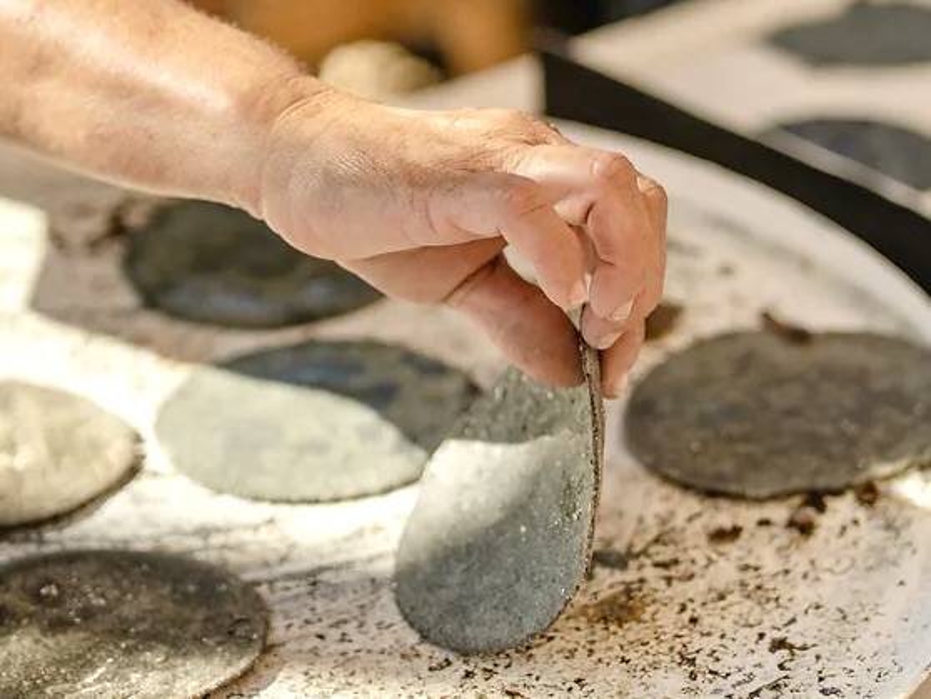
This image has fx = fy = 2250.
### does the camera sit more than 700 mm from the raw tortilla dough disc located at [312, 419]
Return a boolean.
True

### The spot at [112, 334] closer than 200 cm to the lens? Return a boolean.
True

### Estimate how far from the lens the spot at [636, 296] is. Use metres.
About 0.780 m.

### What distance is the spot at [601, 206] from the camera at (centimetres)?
About 76.2 cm.

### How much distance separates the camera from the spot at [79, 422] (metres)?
About 0.908 m.

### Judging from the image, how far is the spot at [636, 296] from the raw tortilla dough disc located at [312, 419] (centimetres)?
About 18.7 cm.

